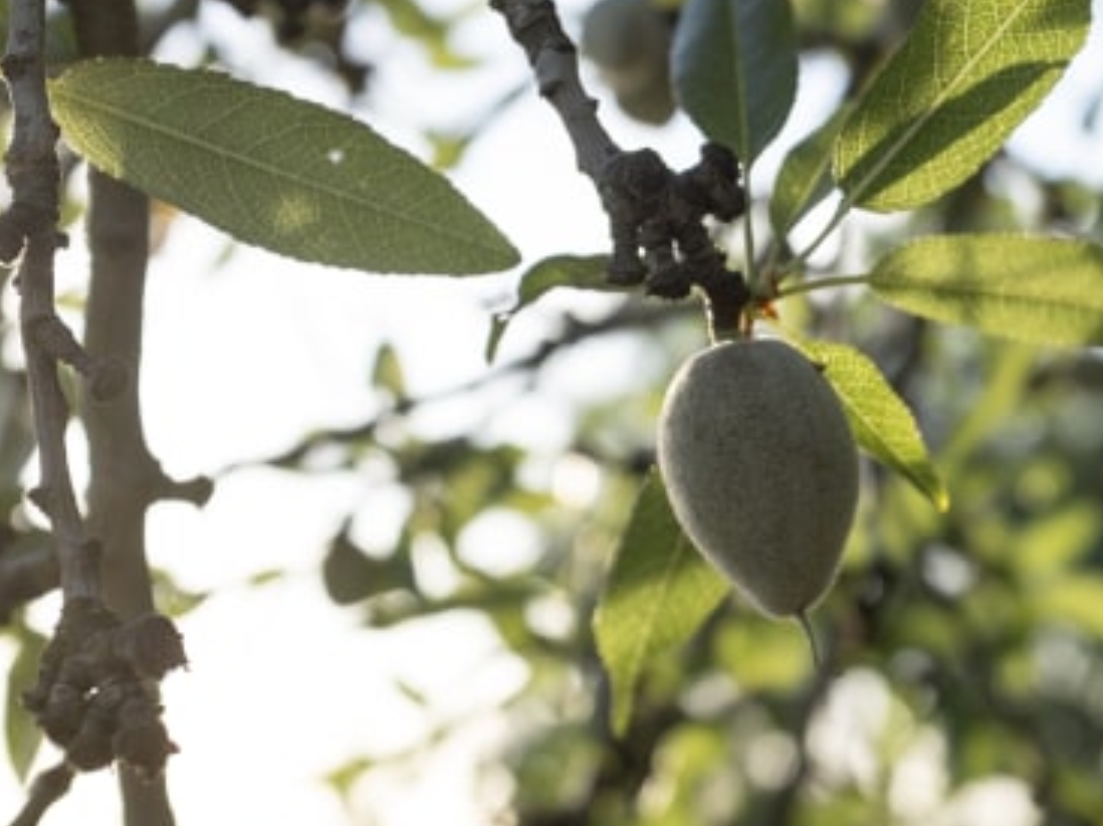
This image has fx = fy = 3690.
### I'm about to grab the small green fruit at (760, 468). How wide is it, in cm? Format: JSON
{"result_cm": 2.4}

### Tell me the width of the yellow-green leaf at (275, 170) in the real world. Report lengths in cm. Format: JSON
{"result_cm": 2.0}

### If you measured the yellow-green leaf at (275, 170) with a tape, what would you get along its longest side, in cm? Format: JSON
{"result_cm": 6.3}

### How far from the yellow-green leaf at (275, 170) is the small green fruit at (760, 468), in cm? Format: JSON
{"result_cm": 7.5}

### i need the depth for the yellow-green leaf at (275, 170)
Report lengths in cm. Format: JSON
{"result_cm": 47.3}

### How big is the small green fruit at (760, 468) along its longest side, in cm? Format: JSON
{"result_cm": 3.5}

